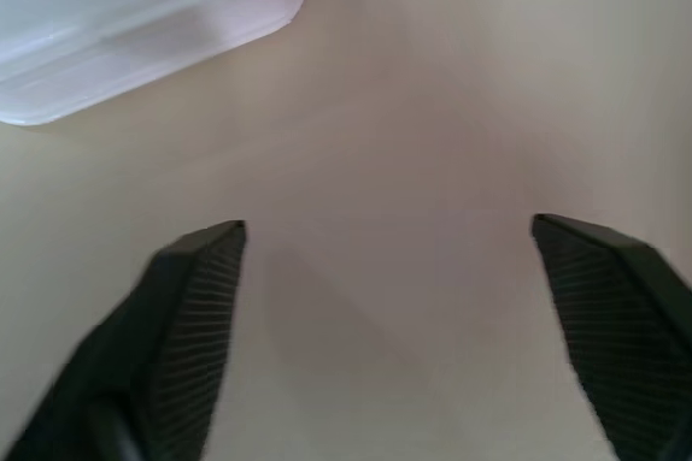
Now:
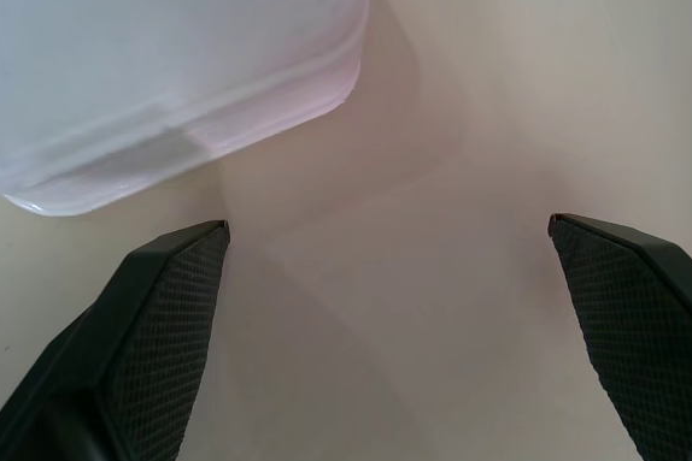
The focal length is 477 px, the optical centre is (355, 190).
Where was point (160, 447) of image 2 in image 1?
on the gripper
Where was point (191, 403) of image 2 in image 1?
on the gripper
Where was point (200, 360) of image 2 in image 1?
on the gripper
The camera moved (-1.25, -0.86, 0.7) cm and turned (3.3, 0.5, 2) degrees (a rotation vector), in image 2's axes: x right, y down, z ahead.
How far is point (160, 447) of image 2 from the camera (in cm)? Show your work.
In image 1: it moves with the camera, so can't triangulate
Estimated depth ≈ 6.7 cm
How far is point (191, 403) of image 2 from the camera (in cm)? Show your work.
In image 1: it moves with the camera, so can't triangulate
Estimated depth ≈ 7.8 cm
